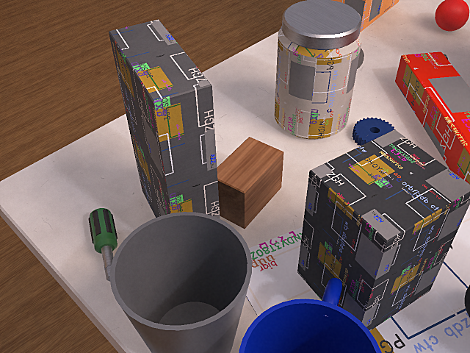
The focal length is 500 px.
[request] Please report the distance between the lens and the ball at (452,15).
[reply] 658 mm
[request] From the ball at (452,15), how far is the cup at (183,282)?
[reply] 516 mm
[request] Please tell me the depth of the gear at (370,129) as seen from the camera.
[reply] 530 mm
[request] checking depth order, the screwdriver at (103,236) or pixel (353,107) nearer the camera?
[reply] the screwdriver at (103,236)
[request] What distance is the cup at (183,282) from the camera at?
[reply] 378 mm
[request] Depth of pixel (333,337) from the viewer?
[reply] 325 mm
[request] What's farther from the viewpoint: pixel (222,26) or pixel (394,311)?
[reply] pixel (222,26)
